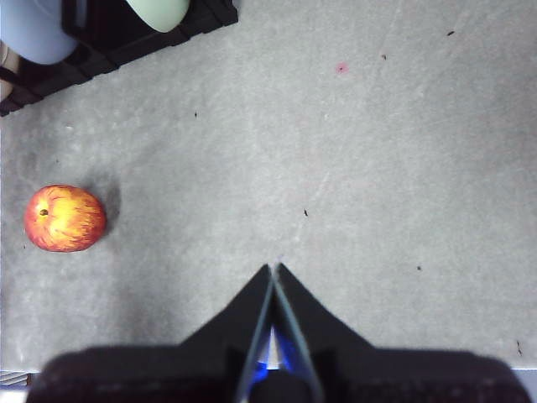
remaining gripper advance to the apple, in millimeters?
236 millimetres
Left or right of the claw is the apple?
Left
